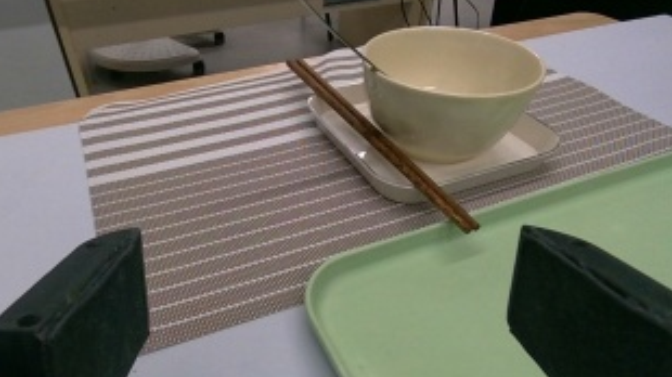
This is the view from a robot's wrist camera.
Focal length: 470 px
[request] If this photo were rotated a quarter turn clockwise, which part would the square cream plate near (517, 154) end up in, bottom or top?
[reply] bottom
[request] Moving the square cream plate near (517, 154) the greatest distance sideways to touch a side border, which border, right or left, would it touch?
[reply] left
